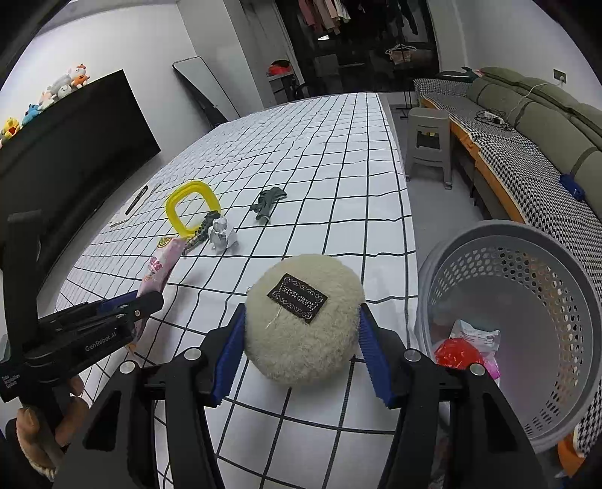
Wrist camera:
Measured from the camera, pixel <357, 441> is 10 cm away.
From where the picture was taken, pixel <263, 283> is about 12 cm away.
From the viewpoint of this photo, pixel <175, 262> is 20 cm away.
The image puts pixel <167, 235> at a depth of 34 cm.
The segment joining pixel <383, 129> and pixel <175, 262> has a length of 44 cm.
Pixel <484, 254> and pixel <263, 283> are 29 cm apart.
